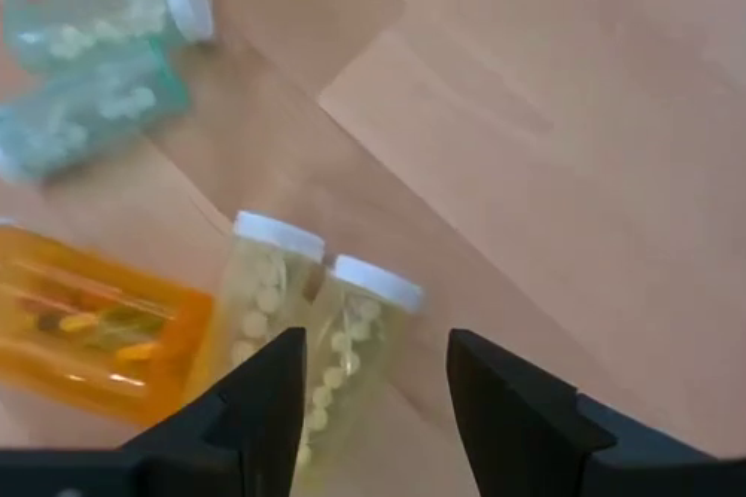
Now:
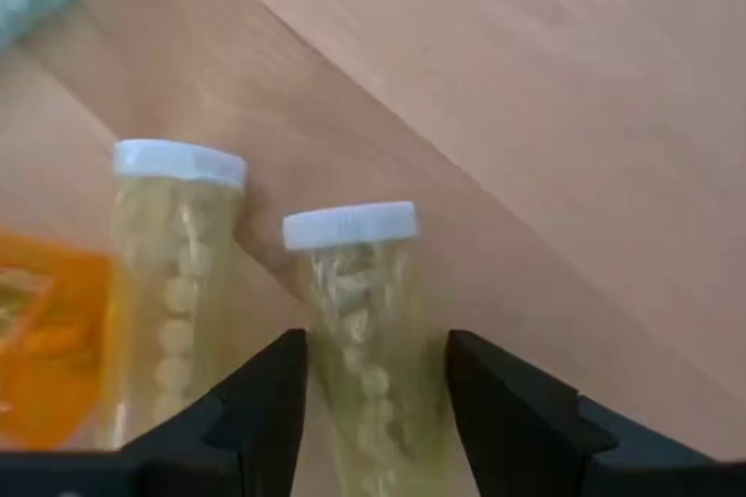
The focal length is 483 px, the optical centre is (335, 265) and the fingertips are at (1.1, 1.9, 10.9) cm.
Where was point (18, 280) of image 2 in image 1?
[147, 307]
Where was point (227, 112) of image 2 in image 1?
[292, 187]
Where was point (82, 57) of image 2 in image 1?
[188, 143]
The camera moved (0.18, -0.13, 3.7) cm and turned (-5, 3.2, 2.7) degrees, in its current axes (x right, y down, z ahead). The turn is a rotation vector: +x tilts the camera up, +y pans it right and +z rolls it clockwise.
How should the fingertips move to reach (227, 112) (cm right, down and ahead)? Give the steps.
In image 1: (292, 187)
Lens distortion: small
With the camera's turn undone = (292, 187) rotated by (5, -3.2, -2.7) degrees = (259, 145)
Shift in y = 145 − 112 = 33 px
Pixels from centre = 145 − 265 = -120 px
Depth = (focal length × move down − pixels from centre × move ahead) / shift = (483 × (-0.13) − (-120) × 3.7) / 33 = (-62.79 − (-444)) / 33 = 381.21 / 33 = 11.6 cm
Right of the camera = (x − centre x) × depth / focal length = (227 − 335) × 11.6 / 483 = -2.6 cm
Down from the camera = (y − centre y) × depth / focal length = (112 − 265) × 11.6 / 483 = -3.7 cm
Offset = (right, down, depth) − fingertips = (-2.6, -3.7, 11.6) − (1.1, 1.9, 10.9) = (-3.7, -5.6, 0.7) cm
Is that point where the fingertips would close? no
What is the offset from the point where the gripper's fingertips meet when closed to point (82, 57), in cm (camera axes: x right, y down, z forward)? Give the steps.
In image 1: (188, 143)
Lens distortion: small
With the camera's turn undone = (188, 143) rotated by (5, -3.2, -2.7) degrees = (147, 102)
Shift in x = 147 − 82 = 65 px
Pixels from centre = 147 − 335 = -188 px
Depth = (focal length × move right − pixels from centre × move ahead) / shift = (483 × 0.18 − (-188) × 3.7) / 65 = (86.94 − (-695.6)) / 65 = 782.54 / 65 = 12.0 cm
Right of the camera = (x − centre x) × depth / focal length = (82 − 335) × 12.0 / 483 = -6.3 cm
Down from the camera = (y − centre y) × depth / focal length = (57 − 265) × 12.0 / 483 = -5.2 cm
Offset = (right, down, depth) − fingertips = (-6.3, -5.2, 12.0) − (1.1, 1.9, 10.9) = (-7.4, -7.1, 1.1) cm
Is that point where the fingertips would close? no
